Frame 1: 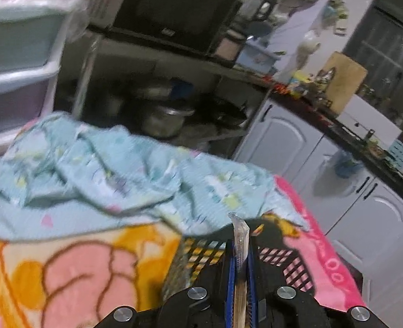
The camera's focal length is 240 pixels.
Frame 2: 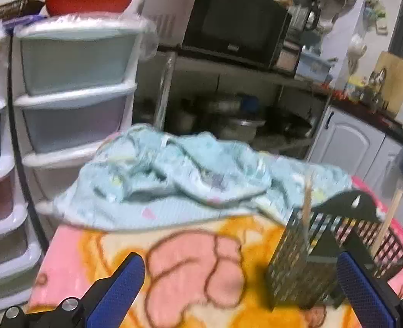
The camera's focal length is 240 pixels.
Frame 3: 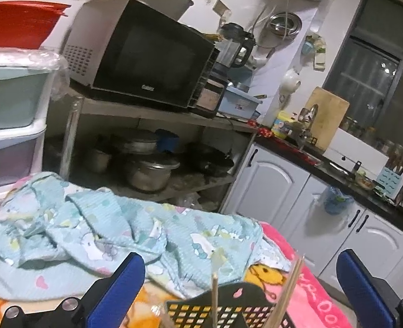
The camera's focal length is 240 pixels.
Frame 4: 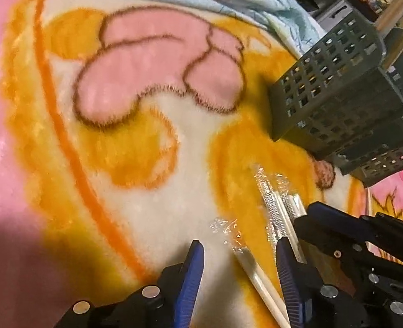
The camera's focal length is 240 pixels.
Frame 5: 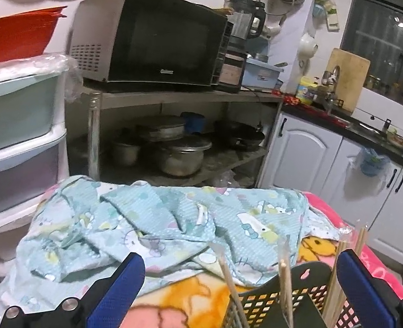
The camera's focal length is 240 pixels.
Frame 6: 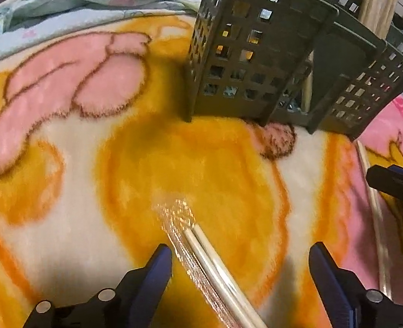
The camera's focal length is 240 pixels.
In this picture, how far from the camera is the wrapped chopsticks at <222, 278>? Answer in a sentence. The camera is separated from the wrapped chopsticks at <222, 278> by 10.8 centimetres.
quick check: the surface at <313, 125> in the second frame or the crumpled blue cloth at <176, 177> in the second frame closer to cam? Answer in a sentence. Between the surface at <313, 125> in the second frame and the crumpled blue cloth at <176, 177> in the second frame, the one that comes first in depth is the crumpled blue cloth at <176, 177> in the second frame.
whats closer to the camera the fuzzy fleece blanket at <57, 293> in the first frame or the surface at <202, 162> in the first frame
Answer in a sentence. Comparing how far the fuzzy fleece blanket at <57, 293> in the first frame and the surface at <202, 162> in the first frame are from the camera, the nearer is the fuzzy fleece blanket at <57, 293> in the first frame.
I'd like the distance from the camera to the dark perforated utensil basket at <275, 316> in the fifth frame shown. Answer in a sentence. The dark perforated utensil basket at <275, 316> in the fifth frame shown is at a depth of 22.5 centimetres.
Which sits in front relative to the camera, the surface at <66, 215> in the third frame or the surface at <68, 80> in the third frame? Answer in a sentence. When the surface at <66, 215> in the third frame and the surface at <68, 80> in the third frame are compared by distance to the camera, the closer is the surface at <66, 215> in the third frame.
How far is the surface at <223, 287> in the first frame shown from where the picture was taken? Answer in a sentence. The z-distance from the camera to the surface at <223, 287> in the first frame shown is 7.4 centimetres.
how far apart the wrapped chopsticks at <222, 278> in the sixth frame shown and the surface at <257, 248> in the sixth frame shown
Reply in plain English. Straight-line distance, the wrapped chopsticks at <222, 278> in the sixth frame shown to the surface at <257, 248> in the sixth frame shown: 2.8 centimetres.
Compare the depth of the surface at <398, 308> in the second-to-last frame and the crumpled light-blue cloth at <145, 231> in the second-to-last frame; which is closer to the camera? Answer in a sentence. Comparing how far the surface at <398, 308> in the second-to-last frame and the crumpled light-blue cloth at <145, 231> in the second-to-last frame are from the camera, the nearer is the surface at <398, 308> in the second-to-last frame.
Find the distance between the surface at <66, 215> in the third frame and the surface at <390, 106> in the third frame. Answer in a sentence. The segment joining the surface at <66, 215> in the third frame and the surface at <390, 106> in the third frame has a length of 223.1 centimetres.
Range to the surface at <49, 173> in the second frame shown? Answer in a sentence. The z-distance from the camera to the surface at <49, 173> in the second frame shown is 57.1 centimetres.
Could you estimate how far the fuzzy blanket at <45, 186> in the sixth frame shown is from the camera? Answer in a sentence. The depth of the fuzzy blanket at <45, 186> in the sixth frame shown is 11.5 centimetres.
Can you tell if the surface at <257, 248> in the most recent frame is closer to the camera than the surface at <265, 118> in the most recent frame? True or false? True
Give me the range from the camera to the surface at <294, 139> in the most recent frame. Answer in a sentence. Measured from the camera, the surface at <294, 139> in the most recent frame is 17.7 centimetres away.
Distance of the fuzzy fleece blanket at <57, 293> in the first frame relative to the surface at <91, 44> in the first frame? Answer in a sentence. The Euclidean distance from the surface at <91, 44> in the first frame to the fuzzy fleece blanket at <57, 293> in the first frame measures 49.7 centimetres.
